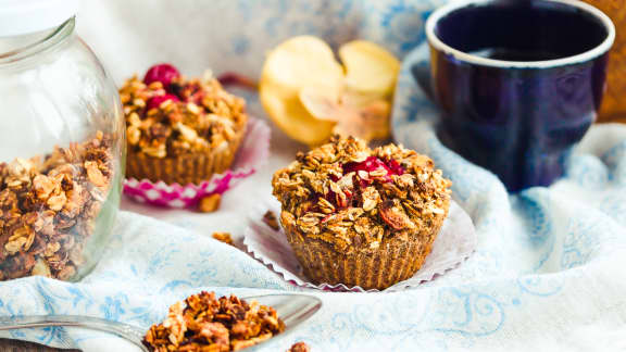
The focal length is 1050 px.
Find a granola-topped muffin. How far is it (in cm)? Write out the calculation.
Pixel: (361, 212)
Edges: (283, 208), (446, 214)
Apparent size = sqrt((446 - 283)^2 + (214 - 208)^2) = 163 px
Actual size: about 6.5 cm
Depth = focal length * actual size / apparent size = 1050 * 6.5 / 163 = 41.9 cm
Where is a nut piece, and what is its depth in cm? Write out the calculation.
Pixel: (395, 216)
Edges: (382, 204), (413, 227)
Apparent size = sqrt((413 - 382)^2 + (227 - 204)^2) = 39 px
Actual size: about 1.5 cm
Depth = focal length * actual size / apparent size = 1050 * 1.5 / 39 = 40.4 cm
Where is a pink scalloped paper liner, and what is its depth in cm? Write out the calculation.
Pixel: (291, 273)
Edges: (248, 251), (474, 249)
Apparent size = sqrt((474 - 248)^2 + (251 - 249)^2) = 226 px
Actual size: about 9.6 cm
Depth = focal length * actual size / apparent size = 1050 * 9.6 / 226 = 44.6 cm
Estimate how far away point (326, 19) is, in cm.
56.9
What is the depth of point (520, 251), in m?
0.456
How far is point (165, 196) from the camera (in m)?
0.492
